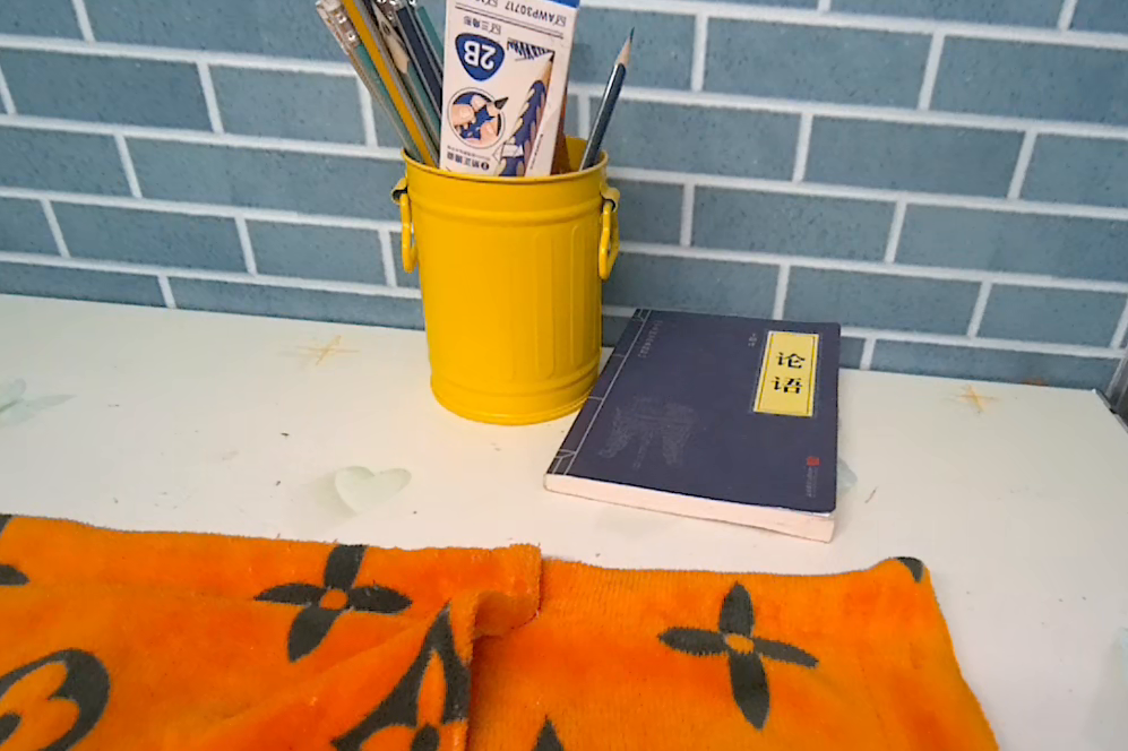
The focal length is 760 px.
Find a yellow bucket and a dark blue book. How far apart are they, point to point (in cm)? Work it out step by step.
Yellow bucket: pixel (510, 248), depth ≈ 35.4 cm
Dark blue book: pixel (706, 426), depth ≈ 38.7 cm
Gap in the image plane ≈ 12.0 cm
Depth gap = 38.7 − 35.4 = 3.3 cm
Total distance = √(gap in the image plane² + depth gap²) = √(12.0² + 3.3²) = 12.4 cm
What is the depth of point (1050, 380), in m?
0.51
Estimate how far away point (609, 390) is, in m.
0.41
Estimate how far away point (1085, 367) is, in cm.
49.9
